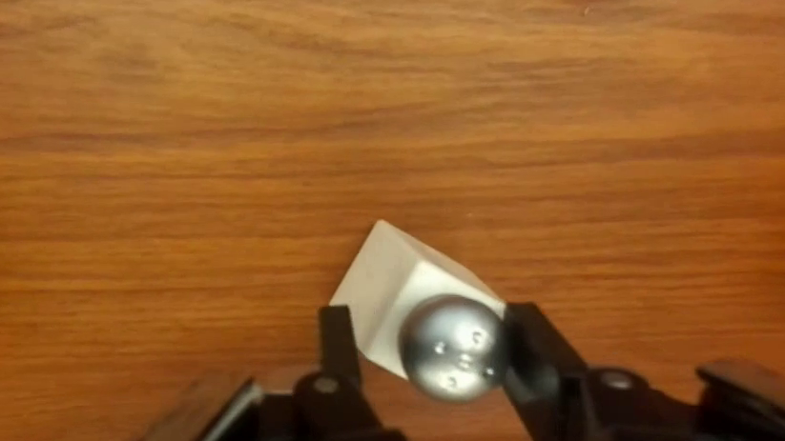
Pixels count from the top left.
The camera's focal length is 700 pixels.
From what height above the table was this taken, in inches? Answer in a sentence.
The lens's height over the table is 9.3 inches.

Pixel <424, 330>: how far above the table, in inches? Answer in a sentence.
Measured up from the table, pixel <424, 330> is at 3.1 inches.

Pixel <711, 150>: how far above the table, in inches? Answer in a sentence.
Measured up from the table, pixel <711, 150> is at 0.0 inches.

